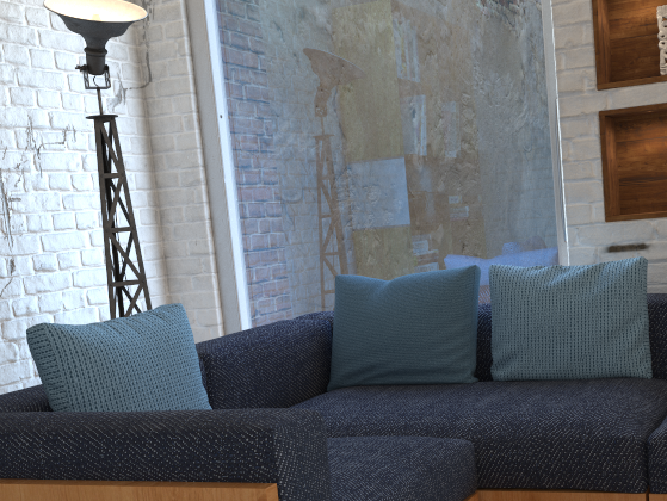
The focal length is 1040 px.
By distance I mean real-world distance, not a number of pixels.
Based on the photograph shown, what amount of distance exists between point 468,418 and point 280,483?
1098 mm

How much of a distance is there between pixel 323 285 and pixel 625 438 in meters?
2.02

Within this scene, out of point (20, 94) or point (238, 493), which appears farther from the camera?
point (20, 94)

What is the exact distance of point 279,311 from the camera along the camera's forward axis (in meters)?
4.44

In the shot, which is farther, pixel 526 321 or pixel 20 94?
pixel 20 94

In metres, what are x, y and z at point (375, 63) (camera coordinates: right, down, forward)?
(0.17, -0.72, 4.17)

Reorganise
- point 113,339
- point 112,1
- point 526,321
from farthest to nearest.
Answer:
point 112,1
point 526,321
point 113,339

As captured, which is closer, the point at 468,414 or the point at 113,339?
the point at 113,339

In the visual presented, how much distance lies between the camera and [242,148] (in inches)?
176

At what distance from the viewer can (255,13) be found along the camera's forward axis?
4396mm

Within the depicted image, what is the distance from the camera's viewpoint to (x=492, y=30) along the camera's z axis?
3.96 metres

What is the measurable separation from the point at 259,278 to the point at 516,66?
4.56 ft

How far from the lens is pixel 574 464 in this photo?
253 cm

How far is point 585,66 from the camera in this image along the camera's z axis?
3534 mm

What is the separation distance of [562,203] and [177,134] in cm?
168

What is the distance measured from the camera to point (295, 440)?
181 centimetres

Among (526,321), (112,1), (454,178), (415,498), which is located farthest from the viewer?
(454,178)

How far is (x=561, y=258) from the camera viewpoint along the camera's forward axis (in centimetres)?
382

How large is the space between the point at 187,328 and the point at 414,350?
3.02ft

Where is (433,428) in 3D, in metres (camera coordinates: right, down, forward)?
(0.27, 0.48, 2.76)

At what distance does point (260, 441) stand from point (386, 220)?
2.48 m

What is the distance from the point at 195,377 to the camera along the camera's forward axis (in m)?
2.67

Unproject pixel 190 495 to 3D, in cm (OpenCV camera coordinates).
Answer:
(-25, 43, 180)
